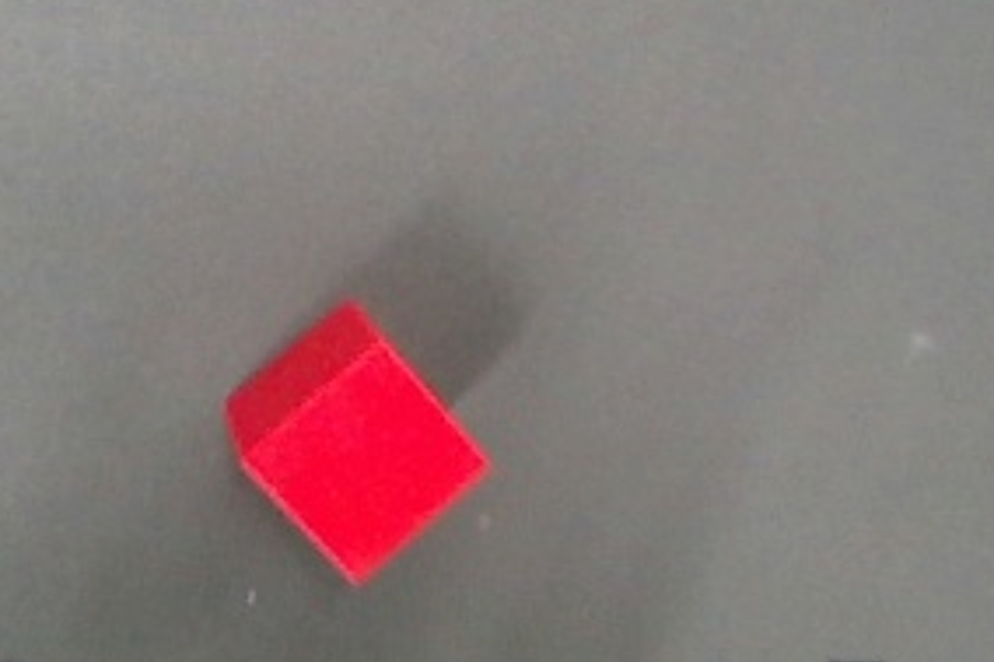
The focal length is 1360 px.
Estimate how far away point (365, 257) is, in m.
0.28
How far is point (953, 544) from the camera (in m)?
0.34
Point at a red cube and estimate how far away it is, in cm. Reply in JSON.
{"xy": [344, 432], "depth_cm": 24.9}
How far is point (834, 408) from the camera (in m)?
0.32
